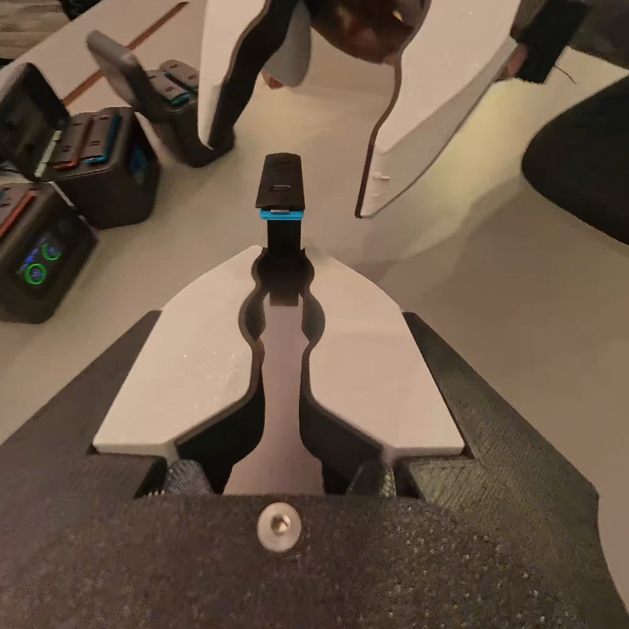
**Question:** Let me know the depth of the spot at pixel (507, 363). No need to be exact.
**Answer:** Its depth is about 7 inches.

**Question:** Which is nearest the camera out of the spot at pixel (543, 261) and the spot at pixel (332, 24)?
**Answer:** Looks like the spot at pixel (332, 24).

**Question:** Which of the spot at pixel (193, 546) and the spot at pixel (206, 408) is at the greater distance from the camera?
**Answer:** The spot at pixel (206, 408), by depth.

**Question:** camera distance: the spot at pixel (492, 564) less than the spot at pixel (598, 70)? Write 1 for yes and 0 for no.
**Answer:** 1

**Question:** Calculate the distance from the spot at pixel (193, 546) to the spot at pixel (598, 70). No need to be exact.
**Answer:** 16 inches

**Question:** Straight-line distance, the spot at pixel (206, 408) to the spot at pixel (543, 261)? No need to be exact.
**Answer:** roughly 8 inches

